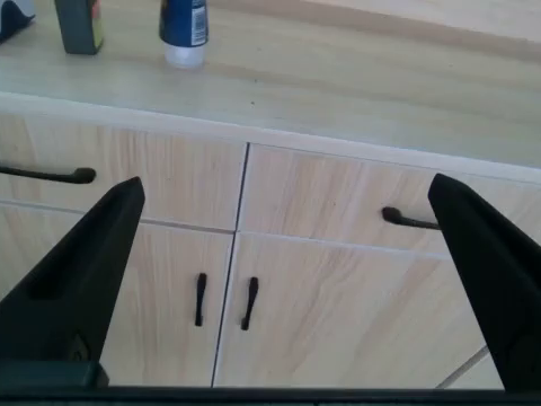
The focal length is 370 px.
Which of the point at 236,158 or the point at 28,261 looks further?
the point at 28,261

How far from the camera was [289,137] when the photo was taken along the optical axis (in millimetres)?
371

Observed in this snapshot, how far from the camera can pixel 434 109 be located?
46.3 cm

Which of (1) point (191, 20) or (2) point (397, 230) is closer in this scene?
(1) point (191, 20)

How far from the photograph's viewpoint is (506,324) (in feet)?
0.277

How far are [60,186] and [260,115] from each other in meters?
0.237

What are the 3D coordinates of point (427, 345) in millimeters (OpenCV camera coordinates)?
(303, 276, 719)

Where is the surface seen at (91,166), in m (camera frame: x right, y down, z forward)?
(-0.190, -0.039, 0.386)

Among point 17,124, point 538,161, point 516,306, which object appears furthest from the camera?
point 538,161

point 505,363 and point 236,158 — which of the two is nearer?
point 505,363

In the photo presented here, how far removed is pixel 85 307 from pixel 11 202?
0.441m

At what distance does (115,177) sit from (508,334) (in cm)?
38.7

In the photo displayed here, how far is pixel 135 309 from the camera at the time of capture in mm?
617

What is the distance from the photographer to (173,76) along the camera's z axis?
16.37 inches

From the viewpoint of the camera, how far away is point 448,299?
600 millimetres

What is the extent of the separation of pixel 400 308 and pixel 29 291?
24.63 inches

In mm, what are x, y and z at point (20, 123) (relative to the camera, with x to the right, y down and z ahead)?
(-240, -76, 348)

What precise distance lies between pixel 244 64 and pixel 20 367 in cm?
44.8

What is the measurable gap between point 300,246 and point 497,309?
40.4 cm

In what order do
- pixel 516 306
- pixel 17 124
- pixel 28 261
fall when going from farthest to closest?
pixel 28 261 → pixel 17 124 → pixel 516 306

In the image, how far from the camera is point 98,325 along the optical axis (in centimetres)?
8.7

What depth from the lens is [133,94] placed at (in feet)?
1.242

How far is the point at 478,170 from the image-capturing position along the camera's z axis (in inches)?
15.72
